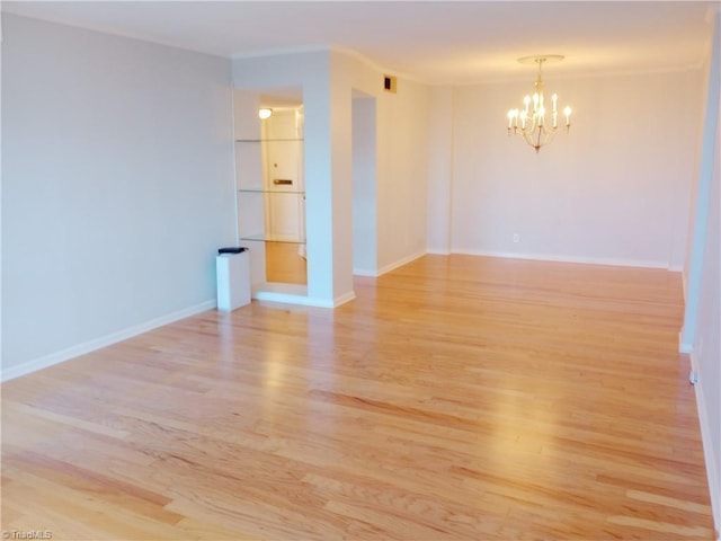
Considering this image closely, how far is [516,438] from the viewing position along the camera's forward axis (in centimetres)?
291

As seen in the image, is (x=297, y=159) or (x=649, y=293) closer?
(x=649, y=293)

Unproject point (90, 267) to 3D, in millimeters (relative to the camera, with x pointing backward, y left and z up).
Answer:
(-4227, 1977, 21)

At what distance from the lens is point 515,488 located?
8.14 feet

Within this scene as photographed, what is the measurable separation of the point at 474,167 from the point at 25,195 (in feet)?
19.1

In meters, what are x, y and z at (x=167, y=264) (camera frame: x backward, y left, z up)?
(-4.91, 1.65, 0.05)

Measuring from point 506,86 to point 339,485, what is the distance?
21.2ft

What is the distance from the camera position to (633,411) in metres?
3.20

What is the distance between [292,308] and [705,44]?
14.4 feet

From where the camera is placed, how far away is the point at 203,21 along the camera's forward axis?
3.98 m

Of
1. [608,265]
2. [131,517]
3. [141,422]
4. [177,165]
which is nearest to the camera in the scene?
[131,517]

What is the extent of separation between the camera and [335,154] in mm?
5199

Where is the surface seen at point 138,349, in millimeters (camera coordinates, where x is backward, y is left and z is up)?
(-4312, 1663, -594)

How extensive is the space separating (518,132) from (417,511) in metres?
6.33

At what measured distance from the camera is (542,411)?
3.22 meters

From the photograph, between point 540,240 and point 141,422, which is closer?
point 141,422

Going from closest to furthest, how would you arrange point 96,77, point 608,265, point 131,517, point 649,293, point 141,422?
point 131,517 → point 141,422 → point 96,77 → point 649,293 → point 608,265

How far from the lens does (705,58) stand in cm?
527

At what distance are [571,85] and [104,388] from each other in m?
6.44

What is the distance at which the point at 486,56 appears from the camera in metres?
5.64

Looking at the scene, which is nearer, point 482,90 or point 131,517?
point 131,517

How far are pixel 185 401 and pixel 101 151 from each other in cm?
203

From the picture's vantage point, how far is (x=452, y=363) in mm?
3994
